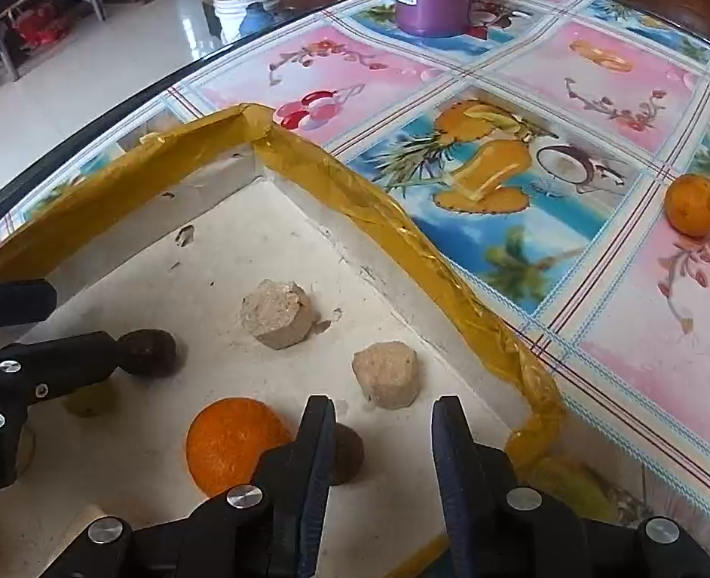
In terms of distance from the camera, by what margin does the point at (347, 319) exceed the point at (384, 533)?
4.6 cm
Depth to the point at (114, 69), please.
214.7 cm
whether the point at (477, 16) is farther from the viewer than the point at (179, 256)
yes
